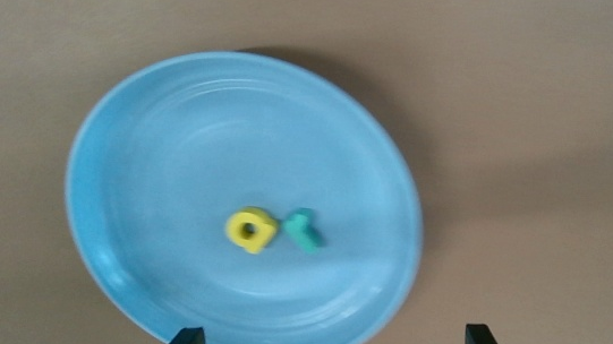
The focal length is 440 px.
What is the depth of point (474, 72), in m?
0.231
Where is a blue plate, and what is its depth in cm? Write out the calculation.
Location: (205, 136)
Edge pixels: (76, 139), (412, 279)
Span in pixels = sqrt((412 - 76)**2 + (279 - 139)**2) = 364 px
Real span ~ 19.5 cm
Depth = focal length * real span / span in pixels = 440 * 19.5 / 364 = 23.6 cm
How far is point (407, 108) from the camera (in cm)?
24.0
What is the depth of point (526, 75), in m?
0.230
